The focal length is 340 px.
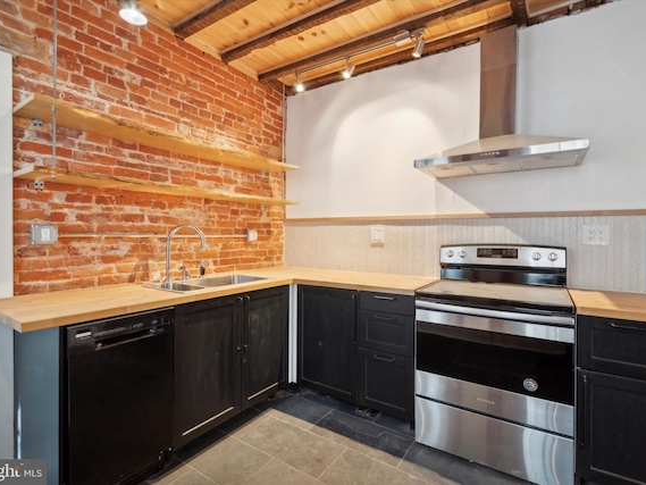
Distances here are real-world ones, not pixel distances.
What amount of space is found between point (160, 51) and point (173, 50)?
0.36ft

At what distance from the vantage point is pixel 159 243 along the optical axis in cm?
256

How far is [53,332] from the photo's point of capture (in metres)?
1.50

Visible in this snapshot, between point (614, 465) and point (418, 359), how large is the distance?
1022 millimetres

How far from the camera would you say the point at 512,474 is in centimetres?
183

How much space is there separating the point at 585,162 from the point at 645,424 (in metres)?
1.54

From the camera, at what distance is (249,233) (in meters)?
3.22

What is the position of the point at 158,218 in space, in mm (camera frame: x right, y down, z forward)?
(-1208, -174, 2550)

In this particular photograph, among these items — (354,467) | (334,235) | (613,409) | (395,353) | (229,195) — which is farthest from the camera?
(334,235)

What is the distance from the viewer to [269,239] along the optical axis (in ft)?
11.6

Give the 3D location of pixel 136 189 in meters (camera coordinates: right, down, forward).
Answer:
(-1.23, -0.35, 2.30)

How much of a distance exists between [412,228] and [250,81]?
2083mm

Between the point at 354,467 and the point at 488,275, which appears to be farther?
the point at 488,275

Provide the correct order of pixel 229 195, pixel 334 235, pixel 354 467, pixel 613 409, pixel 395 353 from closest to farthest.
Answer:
pixel 613 409, pixel 354 467, pixel 395 353, pixel 229 195, pixel 334 235

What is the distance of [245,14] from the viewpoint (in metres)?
2.51

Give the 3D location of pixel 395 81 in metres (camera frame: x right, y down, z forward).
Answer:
(0.64, -1.42, 3.00)

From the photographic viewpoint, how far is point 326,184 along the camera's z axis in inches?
135

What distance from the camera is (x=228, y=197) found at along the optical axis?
2696 millimetres

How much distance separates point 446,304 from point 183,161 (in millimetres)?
2202

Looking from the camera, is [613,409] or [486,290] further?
[486,290]

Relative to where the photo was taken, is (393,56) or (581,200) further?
(393,56)

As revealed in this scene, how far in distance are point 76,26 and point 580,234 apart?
3444 millimetres

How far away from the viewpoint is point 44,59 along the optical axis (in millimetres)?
1977
